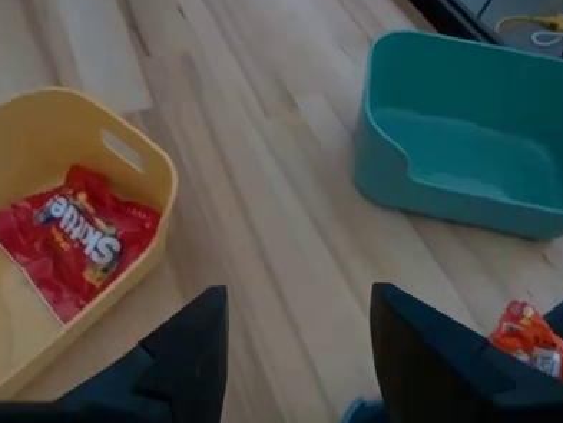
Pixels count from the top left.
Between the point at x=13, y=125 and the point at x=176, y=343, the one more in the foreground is the point at x=176, y=343.
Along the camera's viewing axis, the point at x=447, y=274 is 10.6 in out.
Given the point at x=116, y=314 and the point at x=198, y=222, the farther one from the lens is the point at x=198, y=222.
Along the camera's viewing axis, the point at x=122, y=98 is 12.3 in out.
